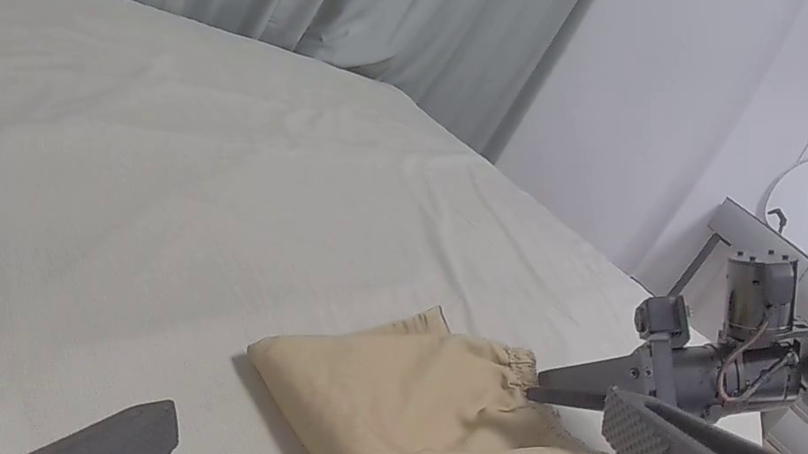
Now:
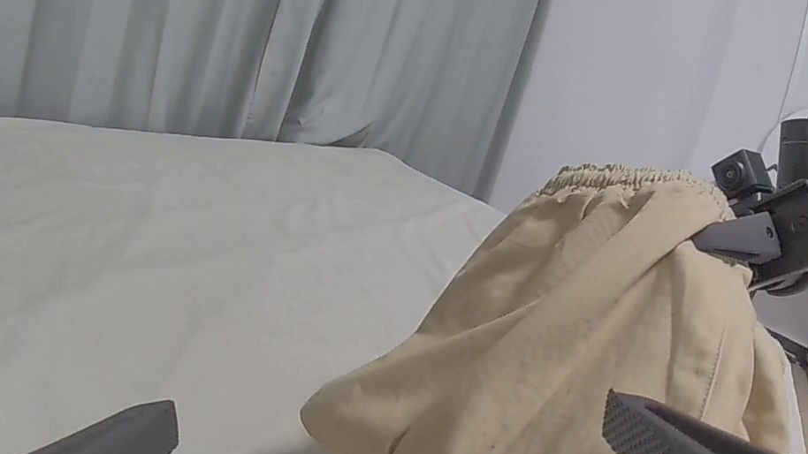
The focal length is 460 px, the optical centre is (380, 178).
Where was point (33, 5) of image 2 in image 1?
out of view
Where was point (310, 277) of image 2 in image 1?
[299, 177]
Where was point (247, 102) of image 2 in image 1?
[273, 5]
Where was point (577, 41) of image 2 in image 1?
[618, 30]
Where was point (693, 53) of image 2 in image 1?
[731, 71]
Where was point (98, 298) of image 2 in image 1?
[64, 140]
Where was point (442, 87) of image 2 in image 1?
[472, 41]
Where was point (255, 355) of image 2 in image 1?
[220, 235]
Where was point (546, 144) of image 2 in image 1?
[562, 125]
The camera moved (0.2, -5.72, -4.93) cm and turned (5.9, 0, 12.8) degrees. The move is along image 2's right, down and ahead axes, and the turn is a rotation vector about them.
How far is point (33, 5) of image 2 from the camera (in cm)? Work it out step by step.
In image 1: out of view, so can't triangulate
Depth ~ 83.3 cm
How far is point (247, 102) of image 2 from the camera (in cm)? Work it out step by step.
In image 1: (273, 5)
Lens distortion: too large to triangulate
Depth ~ 131.2 cm
